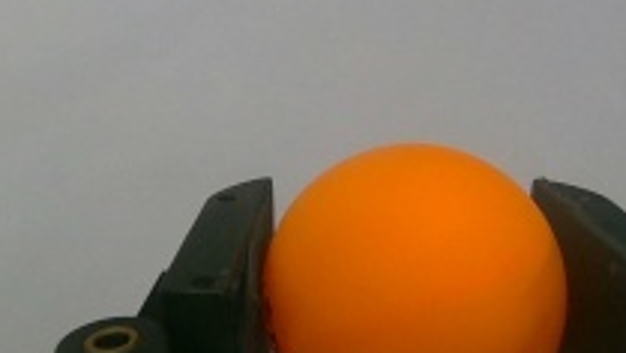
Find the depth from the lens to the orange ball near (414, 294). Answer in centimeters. 7.8 cm.
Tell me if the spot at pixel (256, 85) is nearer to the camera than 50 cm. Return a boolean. True
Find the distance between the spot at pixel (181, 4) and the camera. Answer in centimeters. 27.6 cm.
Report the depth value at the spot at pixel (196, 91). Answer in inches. 10.0 in.
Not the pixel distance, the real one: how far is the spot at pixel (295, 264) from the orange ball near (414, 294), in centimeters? 1.7 cm.
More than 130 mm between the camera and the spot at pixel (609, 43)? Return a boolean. True
